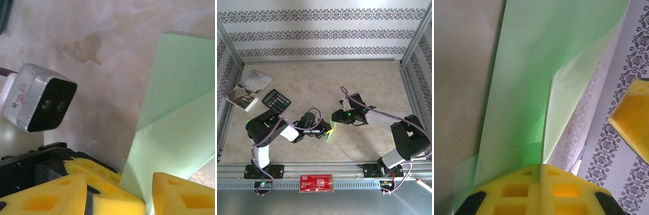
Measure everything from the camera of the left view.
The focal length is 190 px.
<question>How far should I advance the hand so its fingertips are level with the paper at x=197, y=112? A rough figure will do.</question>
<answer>4 centimeters</answer>
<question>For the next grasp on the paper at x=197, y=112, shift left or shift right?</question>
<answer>right</answer>
